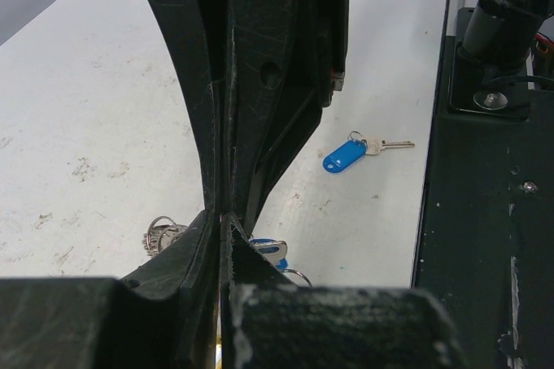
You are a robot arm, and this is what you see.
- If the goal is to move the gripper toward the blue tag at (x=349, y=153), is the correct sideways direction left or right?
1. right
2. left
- 1. right
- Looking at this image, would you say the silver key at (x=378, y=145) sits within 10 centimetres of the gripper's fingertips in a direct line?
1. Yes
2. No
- 2. No
